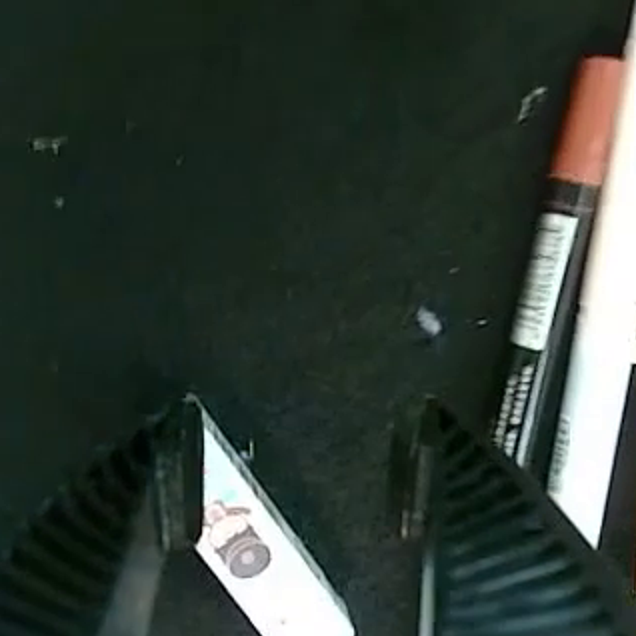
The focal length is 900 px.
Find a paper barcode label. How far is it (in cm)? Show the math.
Position in the image: (555, 237)
Endpoints: (526, 348), (560, 215)
Size in pixels = sqrt((560 - 526)^2 + (348 - 215)^2) = 137 px
True size ≈ 3.0 cm
Distance = focal length * true size / size in pixels = 900 * 3.0 / 137 = 19.7 cm
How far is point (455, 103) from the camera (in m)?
0.197
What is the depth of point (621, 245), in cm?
19.3
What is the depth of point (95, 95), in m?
0.186
